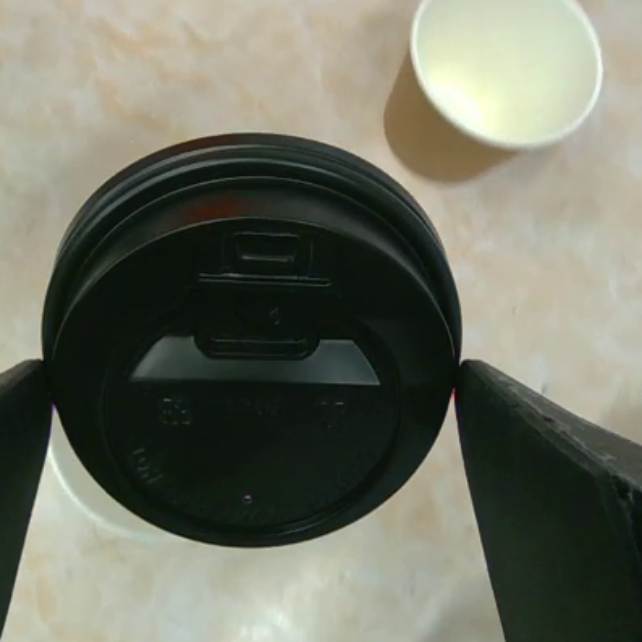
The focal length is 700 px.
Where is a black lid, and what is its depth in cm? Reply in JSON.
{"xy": [254, 319], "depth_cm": 12.8}
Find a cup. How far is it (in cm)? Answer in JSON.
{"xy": [506, 67], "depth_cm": 34.5}
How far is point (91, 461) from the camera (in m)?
0.138
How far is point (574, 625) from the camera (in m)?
0.092
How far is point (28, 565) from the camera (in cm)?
31.8
